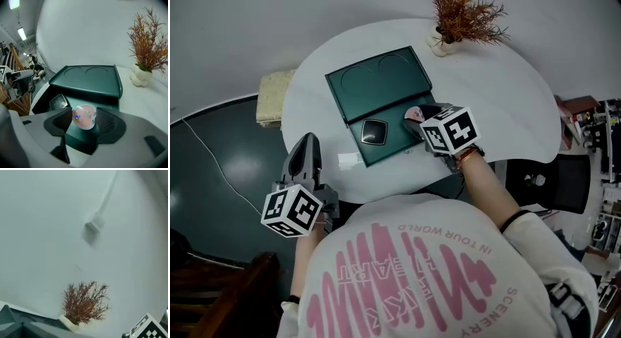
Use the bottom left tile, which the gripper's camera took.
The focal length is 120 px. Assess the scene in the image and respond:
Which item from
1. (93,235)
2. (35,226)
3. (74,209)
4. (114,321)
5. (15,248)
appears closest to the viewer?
(15,248)

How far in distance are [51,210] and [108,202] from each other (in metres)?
0.405

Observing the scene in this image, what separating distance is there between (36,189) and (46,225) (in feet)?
0.609

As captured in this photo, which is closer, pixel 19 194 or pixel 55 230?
pixel 19 194

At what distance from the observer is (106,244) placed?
779 millimetres

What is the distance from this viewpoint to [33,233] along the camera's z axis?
49.9cm

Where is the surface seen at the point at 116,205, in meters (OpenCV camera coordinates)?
(0.229, -0.315, 0.837)

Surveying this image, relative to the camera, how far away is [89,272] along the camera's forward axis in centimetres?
70.8

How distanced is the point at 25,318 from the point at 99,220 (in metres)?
0.604

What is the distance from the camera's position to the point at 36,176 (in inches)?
19.72

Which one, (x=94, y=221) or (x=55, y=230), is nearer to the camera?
(x=55, y=230)

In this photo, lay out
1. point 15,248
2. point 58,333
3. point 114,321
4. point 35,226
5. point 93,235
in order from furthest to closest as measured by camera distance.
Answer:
1. point 114,321
2. point 93,235
3. point 35,226
4. point 15,248
5. point 58,333

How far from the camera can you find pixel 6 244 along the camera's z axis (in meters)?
0.425

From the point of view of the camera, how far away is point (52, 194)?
556 mm

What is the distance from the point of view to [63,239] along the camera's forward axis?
0.598 metres

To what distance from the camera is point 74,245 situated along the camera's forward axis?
2.095 feet

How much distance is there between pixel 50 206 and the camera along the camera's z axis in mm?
552

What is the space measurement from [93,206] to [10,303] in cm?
69.1

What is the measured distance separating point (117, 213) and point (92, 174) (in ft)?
0.927

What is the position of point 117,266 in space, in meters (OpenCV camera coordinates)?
(0.221, 0.081, 0.854)

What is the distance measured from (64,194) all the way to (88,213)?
6.66 inches

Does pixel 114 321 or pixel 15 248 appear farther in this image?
pixel 114 321

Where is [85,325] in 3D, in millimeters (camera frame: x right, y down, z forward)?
(43, 457, 733)
